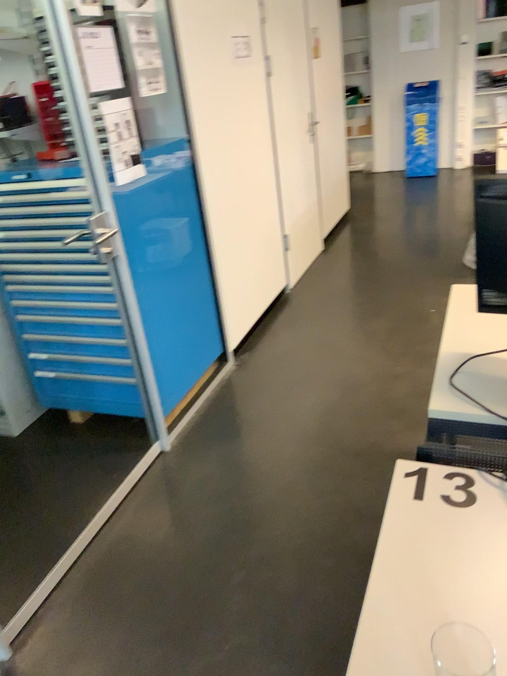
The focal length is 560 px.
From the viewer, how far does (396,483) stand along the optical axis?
1.11 m

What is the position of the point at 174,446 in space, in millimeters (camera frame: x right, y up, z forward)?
(-355, -526, 2551)

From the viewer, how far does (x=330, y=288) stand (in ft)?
13.4

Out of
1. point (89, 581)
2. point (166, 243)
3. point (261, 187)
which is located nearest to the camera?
point (89, 581)

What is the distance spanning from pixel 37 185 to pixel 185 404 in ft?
3.98

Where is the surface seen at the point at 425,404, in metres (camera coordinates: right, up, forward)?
(0.81, -0.34, 2.63)

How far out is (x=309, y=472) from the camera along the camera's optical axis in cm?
229

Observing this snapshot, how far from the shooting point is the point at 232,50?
118 inches

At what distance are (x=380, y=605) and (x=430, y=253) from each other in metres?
4.01

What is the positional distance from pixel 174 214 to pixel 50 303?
0.71 m

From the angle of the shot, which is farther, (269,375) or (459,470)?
(269,375)

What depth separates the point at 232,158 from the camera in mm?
3088

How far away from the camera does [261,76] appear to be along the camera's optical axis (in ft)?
11.2

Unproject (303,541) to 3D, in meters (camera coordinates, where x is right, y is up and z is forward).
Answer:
(0.18, -0.73, 1.95)

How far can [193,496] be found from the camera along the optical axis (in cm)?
224

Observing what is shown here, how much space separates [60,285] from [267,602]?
159 cm

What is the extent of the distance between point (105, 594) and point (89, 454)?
2.74 ft

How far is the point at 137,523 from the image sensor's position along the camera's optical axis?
2135 mm

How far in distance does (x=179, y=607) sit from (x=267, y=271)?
2.30 meters

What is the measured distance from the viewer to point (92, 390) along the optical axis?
2.74 m

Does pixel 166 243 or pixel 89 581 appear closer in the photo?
pixel 89 581

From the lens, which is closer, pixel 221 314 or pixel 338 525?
pixel 338 525

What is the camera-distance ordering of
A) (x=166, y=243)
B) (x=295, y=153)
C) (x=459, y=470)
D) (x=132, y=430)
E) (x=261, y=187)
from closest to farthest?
(x=459, y=470), (x=166, y=243), (x=132, y=430), (x=261, y=187), (x=295, y=153)
